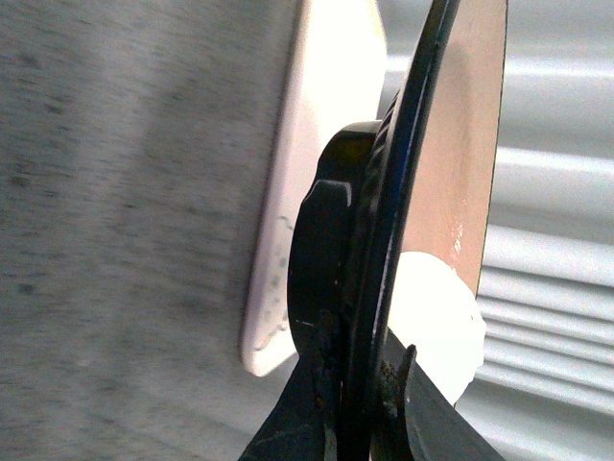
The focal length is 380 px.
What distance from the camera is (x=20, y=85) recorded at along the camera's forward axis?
0.12 m

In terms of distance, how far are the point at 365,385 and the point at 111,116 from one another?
141mm

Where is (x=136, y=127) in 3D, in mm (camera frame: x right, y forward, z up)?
(-73, 163, 46)

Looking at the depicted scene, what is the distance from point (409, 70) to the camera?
72mm

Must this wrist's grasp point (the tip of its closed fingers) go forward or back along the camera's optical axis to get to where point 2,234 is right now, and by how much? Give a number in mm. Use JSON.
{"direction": "forward", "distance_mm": 18}

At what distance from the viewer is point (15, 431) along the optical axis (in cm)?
13.3

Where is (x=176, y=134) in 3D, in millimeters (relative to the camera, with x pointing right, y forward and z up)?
(-65, 188, 50)

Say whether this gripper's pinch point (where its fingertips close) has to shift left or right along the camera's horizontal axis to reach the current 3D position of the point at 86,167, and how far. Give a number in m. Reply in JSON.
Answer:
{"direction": "left", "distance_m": 0.091}

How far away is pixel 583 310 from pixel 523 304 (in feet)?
0.24

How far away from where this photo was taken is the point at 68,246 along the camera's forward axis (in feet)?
0.46

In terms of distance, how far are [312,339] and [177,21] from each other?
0.17 m

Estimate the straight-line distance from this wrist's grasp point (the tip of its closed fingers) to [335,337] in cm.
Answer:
1.7

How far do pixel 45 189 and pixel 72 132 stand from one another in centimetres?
2.3

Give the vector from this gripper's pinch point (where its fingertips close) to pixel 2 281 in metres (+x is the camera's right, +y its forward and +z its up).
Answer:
(-0.105, 0.020, 0.008)

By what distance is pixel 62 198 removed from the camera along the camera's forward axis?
136 millimetres

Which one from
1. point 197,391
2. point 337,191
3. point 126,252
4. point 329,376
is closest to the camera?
point 329,376

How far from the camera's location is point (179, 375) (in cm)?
22.5

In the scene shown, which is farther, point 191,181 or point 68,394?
point 191,181

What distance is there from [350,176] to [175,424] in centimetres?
19.7

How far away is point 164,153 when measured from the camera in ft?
0.60

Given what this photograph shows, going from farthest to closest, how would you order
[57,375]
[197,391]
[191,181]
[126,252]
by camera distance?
[197,391] > [191,181] > [126,252] > [57,375]

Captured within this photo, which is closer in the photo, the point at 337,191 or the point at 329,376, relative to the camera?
the point at 329,376

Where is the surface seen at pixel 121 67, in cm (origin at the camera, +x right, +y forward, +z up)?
(-7.4, 15.1, 6.7)

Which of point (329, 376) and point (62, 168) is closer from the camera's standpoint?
point (329, 376)

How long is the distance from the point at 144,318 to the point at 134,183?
6.7cm

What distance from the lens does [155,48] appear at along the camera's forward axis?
166mm

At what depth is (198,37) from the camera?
192mm
